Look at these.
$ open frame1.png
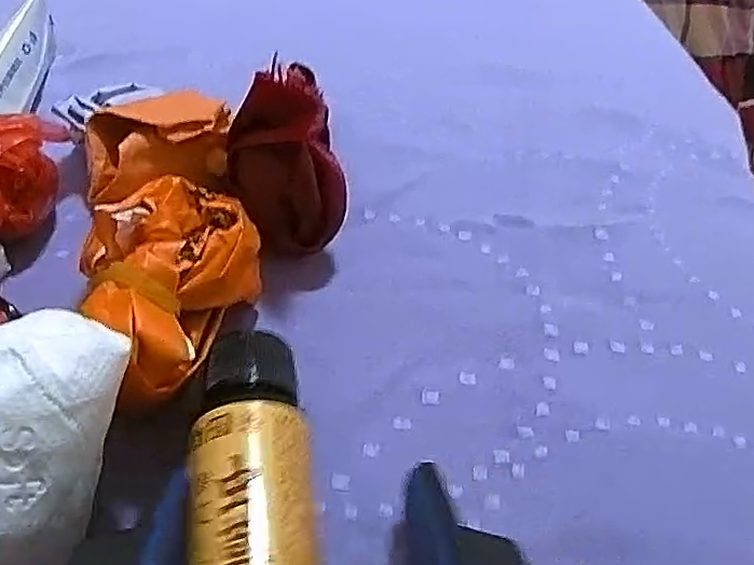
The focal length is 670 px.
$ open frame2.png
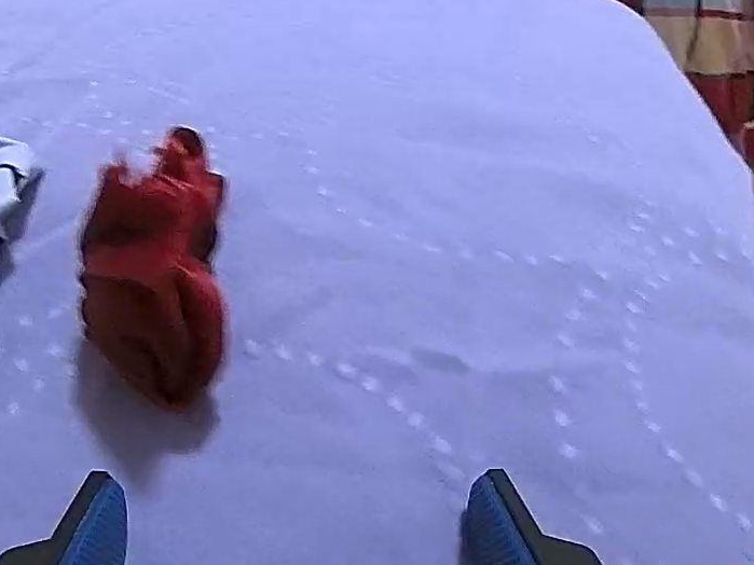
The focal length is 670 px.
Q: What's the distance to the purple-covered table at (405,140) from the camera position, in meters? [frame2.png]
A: around 0.190m
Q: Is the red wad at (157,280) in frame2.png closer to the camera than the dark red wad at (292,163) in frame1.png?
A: yes
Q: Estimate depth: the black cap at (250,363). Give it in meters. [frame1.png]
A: around 0.125m
